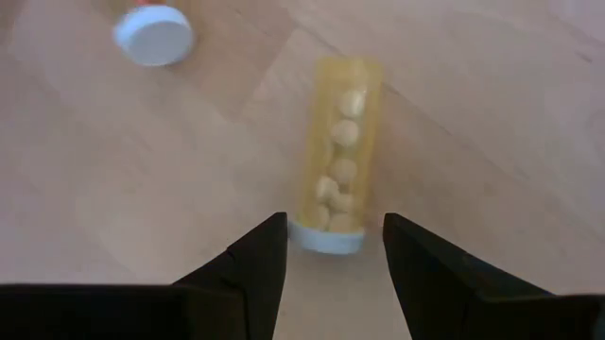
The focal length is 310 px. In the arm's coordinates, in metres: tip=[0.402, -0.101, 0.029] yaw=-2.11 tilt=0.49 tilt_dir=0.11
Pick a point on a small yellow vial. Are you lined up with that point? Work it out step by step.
Small yellow vial: at (341, 155)
Where the gripper would land: (337, 224)
Error right in the picture ≈ 0.002 m
Error up in the picture ≈ 0.027 m
Picture right, in the arm's axes = (cos(yaw), sin(yaw)) = (cos(-2.11), sin(-2.11)) = (-0.513, -0.858)
Picture up, in the arm's axes = (-sin(yaw), cos(yaw)) = (0.858, -0.513)
Move = error right * picture right + error up * picture up = 0.002 * (-0.513, -0.858) + 0.027 * (0.858, -0.513) = (0.022, -0.016) m
New position = tip + move = (0.402, -0.101) + (0.022, -0.016) = (0.424, -0.117) m
Distance to move = sqrt(0.022^2 + (-0.016)^2) = 0.027 m
Lined up (within 0.02 m)? 0.027 >= 0.02, so no
